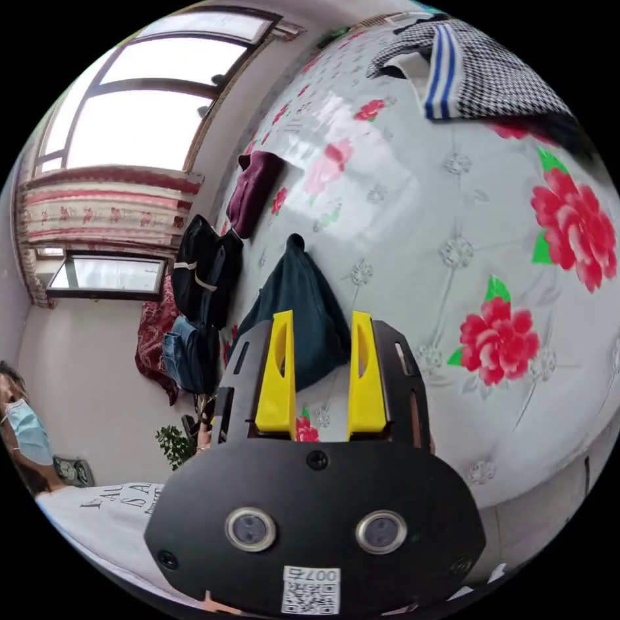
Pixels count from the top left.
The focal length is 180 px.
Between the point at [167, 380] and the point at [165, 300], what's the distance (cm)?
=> about 75.7 cm
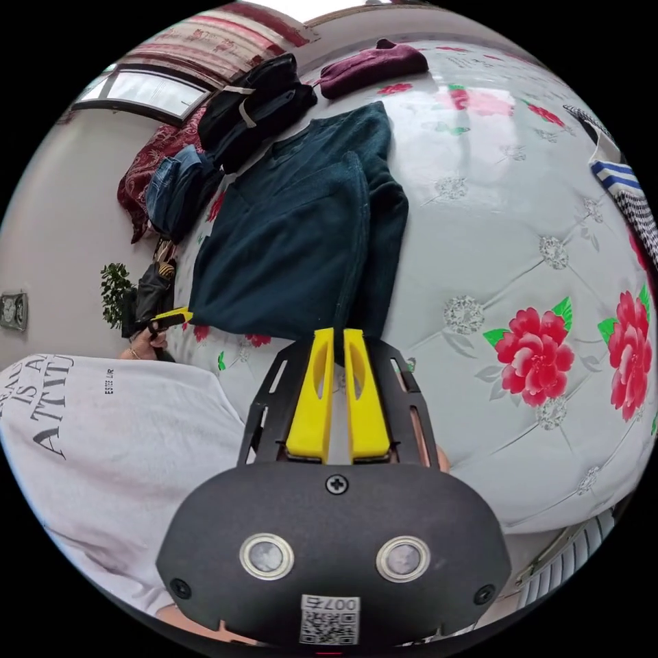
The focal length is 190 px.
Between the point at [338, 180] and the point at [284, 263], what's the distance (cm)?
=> about 13.3 cm
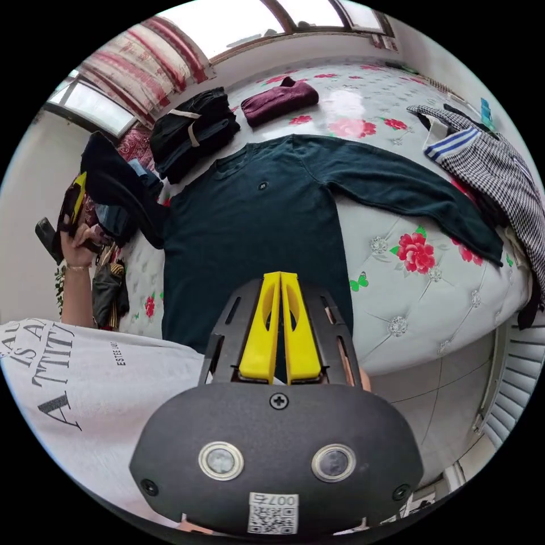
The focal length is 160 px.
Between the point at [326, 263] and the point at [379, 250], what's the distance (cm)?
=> about 10.0 cm
